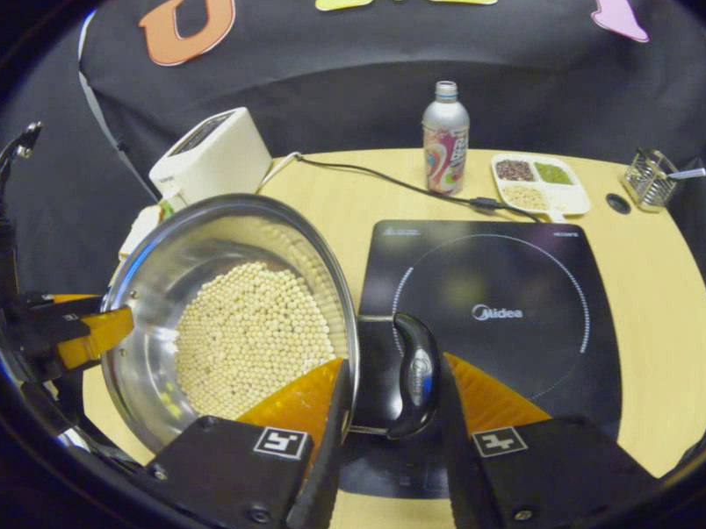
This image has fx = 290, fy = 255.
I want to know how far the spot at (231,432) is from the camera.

Roughly 6.9 centimetres

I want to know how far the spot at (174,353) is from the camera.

Roughly 22.9 centimetres

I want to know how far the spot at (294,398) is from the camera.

Roughly 10.5 centimetres

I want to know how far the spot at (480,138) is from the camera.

Roughly 52.4 centimetres

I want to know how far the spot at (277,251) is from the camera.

Roughly 23.0 centimetres

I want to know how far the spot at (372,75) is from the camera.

Roughly 44.8 centimetres

